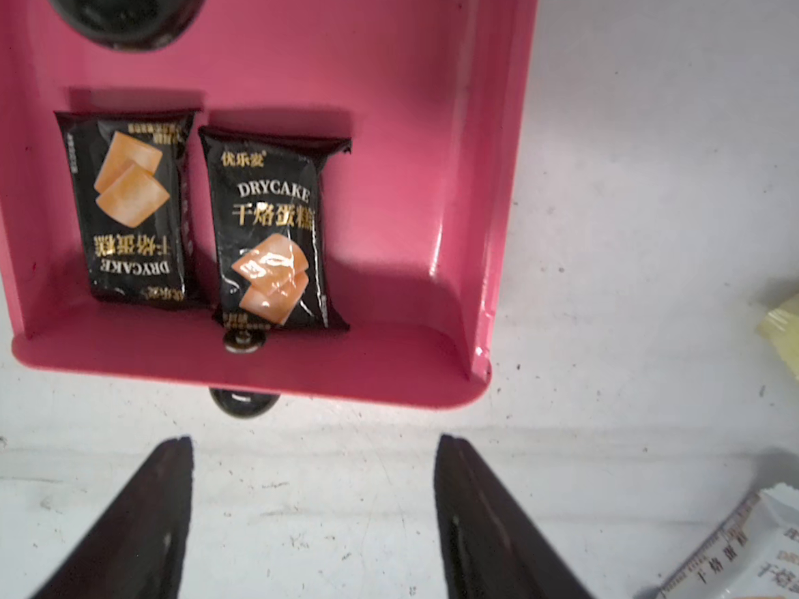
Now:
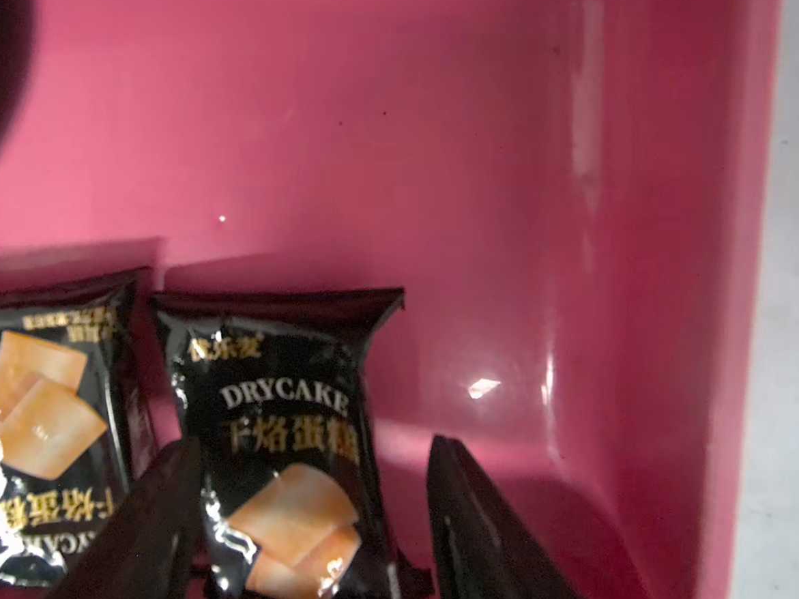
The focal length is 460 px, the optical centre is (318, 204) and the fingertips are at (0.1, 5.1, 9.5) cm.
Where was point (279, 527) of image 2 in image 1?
[261, 270]
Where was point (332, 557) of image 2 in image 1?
[291, 289]
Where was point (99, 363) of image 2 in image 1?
[169, 158]
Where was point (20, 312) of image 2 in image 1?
[127, 121]
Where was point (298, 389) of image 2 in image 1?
[283, 188]
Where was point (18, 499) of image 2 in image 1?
[111, 236]
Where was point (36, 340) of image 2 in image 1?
[134, 139]
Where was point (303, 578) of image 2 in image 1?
[272, 301]
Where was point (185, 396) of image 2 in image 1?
[216, 186]
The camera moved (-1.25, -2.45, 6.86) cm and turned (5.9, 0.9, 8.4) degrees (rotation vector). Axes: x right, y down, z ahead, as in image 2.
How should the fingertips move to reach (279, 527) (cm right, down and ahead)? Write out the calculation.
Same point in image 1: (261, 270)
Lens distortion: small
With the camera's turn undone = (261, 270) rotated by (-5.9, -0.9, -8.4) degrees = (266, 328)
Shift in y = 328 − 527 = -199 px
Pixels from centre = 328 − 204 = 124 px
Depth = (focal length × move down − pixels from centre × move ahead) ÷ shift = (460 × (-2.45) − 124 × 6.86) ÷ (-199) = (-1127 − 850.64) ÷ (-199) = -1977.64 ÷ (-199) = 9.9 cm
Right of the camera ≈ -0.8 cm
Down from the camera ≈ 6.5 cm
Offset = (right, down, depth) − fingertips = (-0.8, 6.5, 9.9) − (0.1, 5.1, 9.5) = (-0.9, 1.4, 0.4) cm
Between the fingers? maybe
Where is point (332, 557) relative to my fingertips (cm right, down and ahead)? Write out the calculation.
Same point in image 1: (291, 289)
Lens distortion: small
With the camera's turn undone = (291, 289) rotated by (-5.9, -0.9, -8.4) degrees = (300, 343)
Shift in y = 343 − 557 = -214 px
Pixels from centre = 343 − 204 = 139 px
Depth = (focal length × move down − pixels from centre × move ahead) ÷ shift = (460 × (-2.45) − 139 × 6.86) ÷ (-214) = (-1127 − 953.54) ÷ (-214) = -2080.54 ÷ (-214) = 9.7 cm
Right of the camera ≈ 0.3 cm
Down from the camera ≈ 7.0 cm
Offset = (right, down, depth) − fingertips = (0.3, 7.0, 9.7) − (0.1, 5.1, 9.5) = (0.2, 1.9, 0.2) cm
Between the fingers? no
